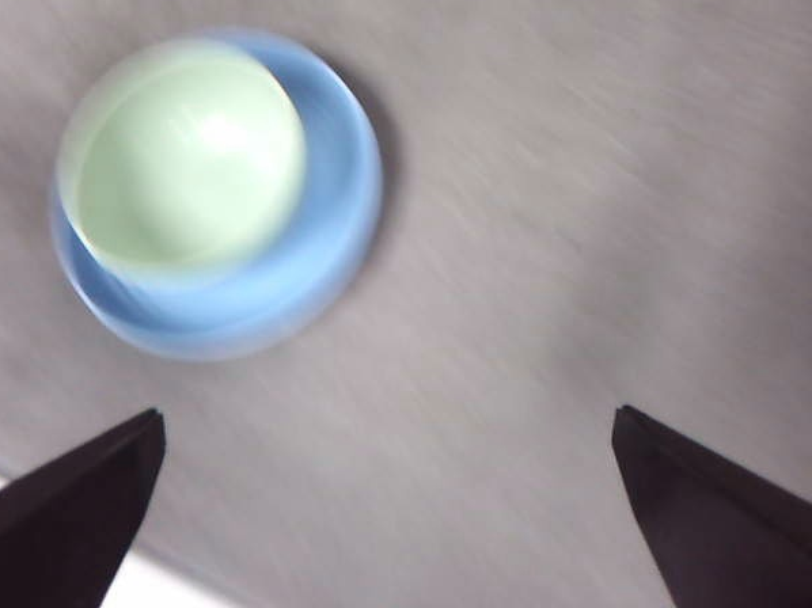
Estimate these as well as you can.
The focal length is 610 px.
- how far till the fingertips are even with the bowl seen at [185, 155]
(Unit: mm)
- 292 millimeters.
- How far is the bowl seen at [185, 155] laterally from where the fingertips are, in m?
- 0.130 meters left.
